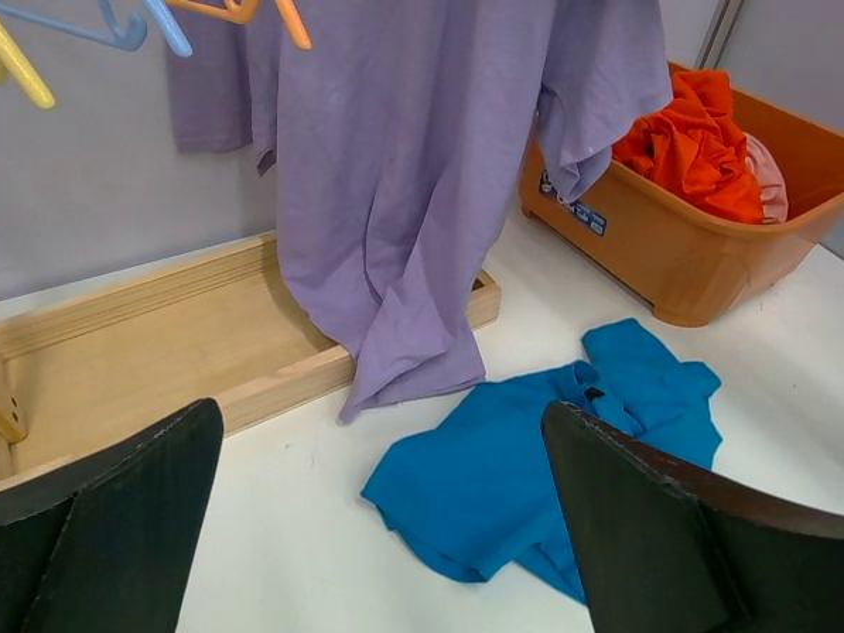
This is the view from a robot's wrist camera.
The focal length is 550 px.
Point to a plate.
Not in view
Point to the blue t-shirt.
(532, 466)
